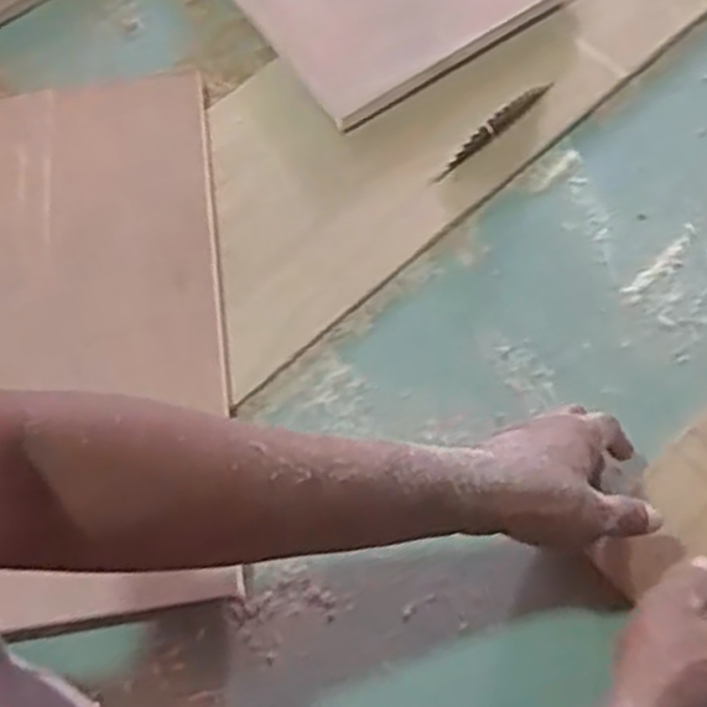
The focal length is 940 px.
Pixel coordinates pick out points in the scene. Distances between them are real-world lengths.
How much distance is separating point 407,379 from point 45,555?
329mm

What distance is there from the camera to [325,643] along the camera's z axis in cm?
63.9

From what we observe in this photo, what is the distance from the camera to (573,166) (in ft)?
2.491

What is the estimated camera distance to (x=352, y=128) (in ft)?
2.559

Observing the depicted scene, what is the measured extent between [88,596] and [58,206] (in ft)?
1.021

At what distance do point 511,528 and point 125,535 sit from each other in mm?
207

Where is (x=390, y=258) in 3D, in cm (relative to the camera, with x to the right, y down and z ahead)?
(2.9, -7.7, 73.6)

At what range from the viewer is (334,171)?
763mm

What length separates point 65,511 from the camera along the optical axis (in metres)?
0.419

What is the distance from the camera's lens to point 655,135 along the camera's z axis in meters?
0.767

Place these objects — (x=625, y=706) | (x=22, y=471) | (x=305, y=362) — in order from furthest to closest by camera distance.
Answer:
1. (x=305, y=362)
2. (x=625, y=706)
3. (x=22, y=471)

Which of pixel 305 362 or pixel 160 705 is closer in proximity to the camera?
pixel 160 705

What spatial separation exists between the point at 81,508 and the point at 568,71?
56.7 centimetres

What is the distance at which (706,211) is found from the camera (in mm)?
738

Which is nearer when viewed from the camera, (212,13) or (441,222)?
(441,222)

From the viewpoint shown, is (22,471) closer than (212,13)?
Yes

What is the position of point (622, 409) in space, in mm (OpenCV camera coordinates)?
(190, 37, 679)

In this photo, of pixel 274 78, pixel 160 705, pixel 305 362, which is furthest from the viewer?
pixel 274 78

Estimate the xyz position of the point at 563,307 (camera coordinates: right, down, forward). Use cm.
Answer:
(15.9, -3.7, 71.5)

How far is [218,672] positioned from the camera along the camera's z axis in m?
0.635

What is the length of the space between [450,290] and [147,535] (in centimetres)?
35.2

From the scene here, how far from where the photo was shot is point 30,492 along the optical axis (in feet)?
1.336

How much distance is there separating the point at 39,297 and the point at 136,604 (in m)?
0.252
